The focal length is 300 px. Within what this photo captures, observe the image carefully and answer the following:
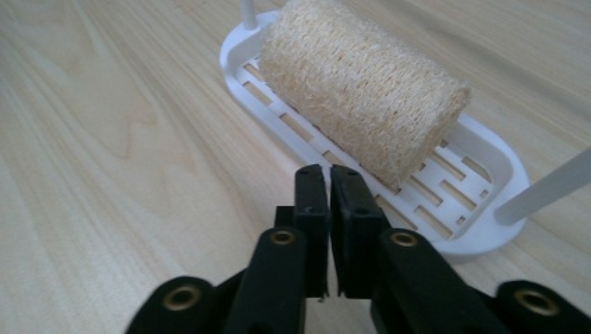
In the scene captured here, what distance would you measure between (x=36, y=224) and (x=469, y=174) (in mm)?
200

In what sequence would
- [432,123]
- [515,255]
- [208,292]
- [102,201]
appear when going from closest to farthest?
[208,292]
[432,123]
[515,255]
[102,201]

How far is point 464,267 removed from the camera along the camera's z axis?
12.1 cm

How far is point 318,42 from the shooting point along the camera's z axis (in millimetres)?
117

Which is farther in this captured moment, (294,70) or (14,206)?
(14,206)

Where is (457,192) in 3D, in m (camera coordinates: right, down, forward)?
(0.073, 0.011, 0.134)

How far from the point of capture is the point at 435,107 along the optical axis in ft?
0.327

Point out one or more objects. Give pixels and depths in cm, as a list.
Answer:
- loofah roll (363, 89): 10.8 cm
- white rack (446, 209): 13.1 cm

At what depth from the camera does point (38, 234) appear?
136 millimetres

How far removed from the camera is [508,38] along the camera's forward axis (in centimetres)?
17.9

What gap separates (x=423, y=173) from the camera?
13.9cm

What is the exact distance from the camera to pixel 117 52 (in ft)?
0.619

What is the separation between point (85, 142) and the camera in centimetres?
15.9

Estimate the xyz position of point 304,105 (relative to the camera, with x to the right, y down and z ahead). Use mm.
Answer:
(4, -27, 128)

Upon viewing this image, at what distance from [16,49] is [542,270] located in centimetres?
31.3

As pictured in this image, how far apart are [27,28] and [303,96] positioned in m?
0.212

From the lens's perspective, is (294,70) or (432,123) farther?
(294,70)

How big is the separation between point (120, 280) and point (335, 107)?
113 mm
